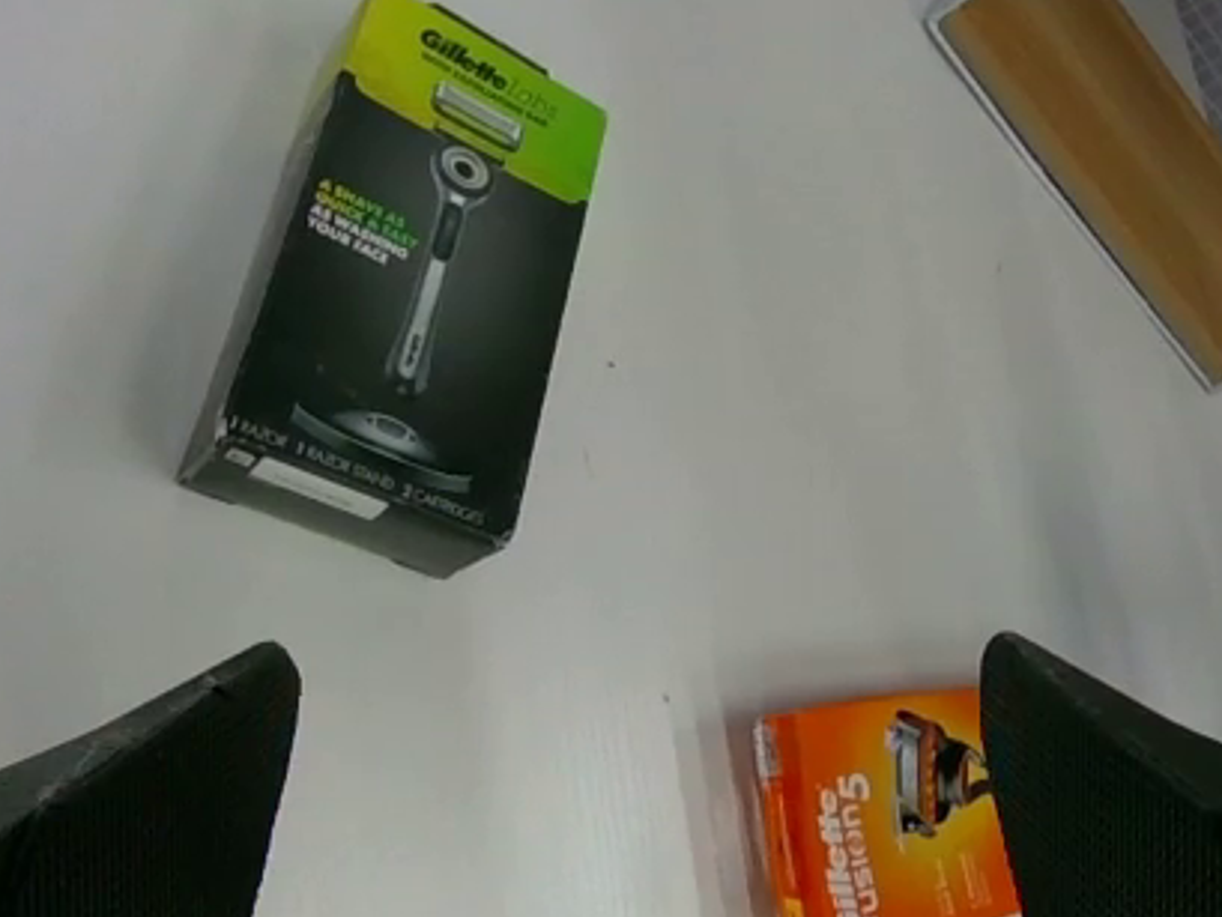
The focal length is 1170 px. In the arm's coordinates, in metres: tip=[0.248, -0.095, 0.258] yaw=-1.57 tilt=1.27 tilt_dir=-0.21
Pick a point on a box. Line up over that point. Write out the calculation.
Box: pixel (371, 413)
Where the gripper would land: (178, 807)
Offset right in the image ≈ 0.032 m
Offset up in the image ≈ 0.115 m
Image right, in the arm's axes = (cos(yaw), sin(yaw)) = (cos(-1.57), sin(-1.57)) = (0.001, -1.000)
Image up, in the arm's axes = (-sin(yaw), cos(yaw)) = (1.000, 0.001)
Move = offset right × image right + offset up × image up = 0.032 × (0.001, -1.000) + 0.115 × (1.000, 0.001) = (0.115, -0.032) m
New position = tip + move = (0.248, -0.095) + (0.115, -0.032) = (0.363, -0.127) m
Distance to move = √(0.115² + (-0.032)²) = 0.119 m
Already lined up (within 0.02 m)? 0.119 ≥ 0.02, so no
